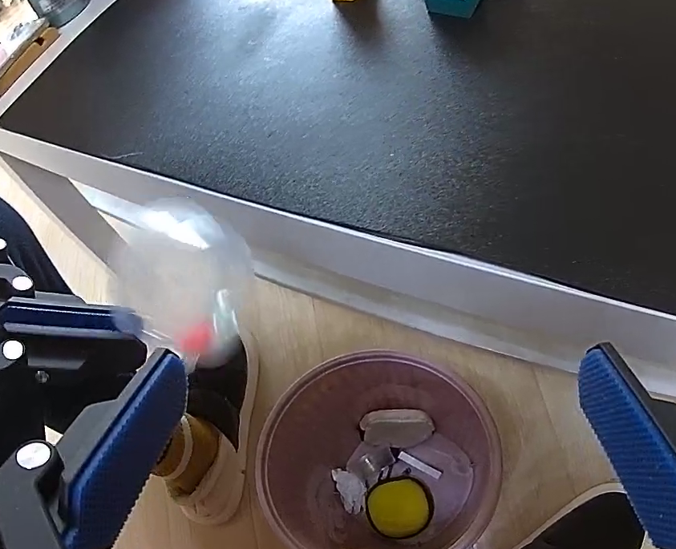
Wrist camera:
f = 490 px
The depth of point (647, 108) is 208 millimetres.
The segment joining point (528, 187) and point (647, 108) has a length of 88 millimetres.
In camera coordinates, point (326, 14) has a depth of 312 millimetres.
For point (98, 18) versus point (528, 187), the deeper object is point (98, 18).
